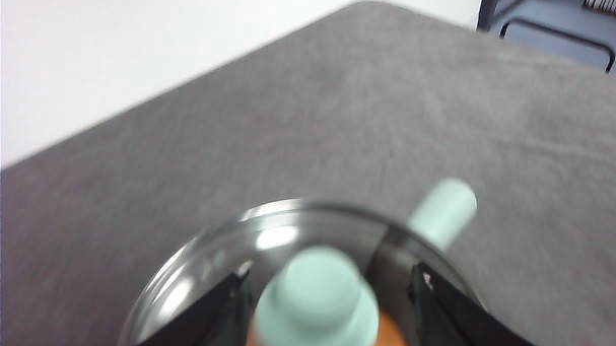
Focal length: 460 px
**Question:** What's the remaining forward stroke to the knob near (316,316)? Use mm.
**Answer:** 21

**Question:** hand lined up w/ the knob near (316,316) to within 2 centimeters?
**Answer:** Nope

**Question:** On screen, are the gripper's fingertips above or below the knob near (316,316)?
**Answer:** Above

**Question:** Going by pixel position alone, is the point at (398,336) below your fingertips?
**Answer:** Yep

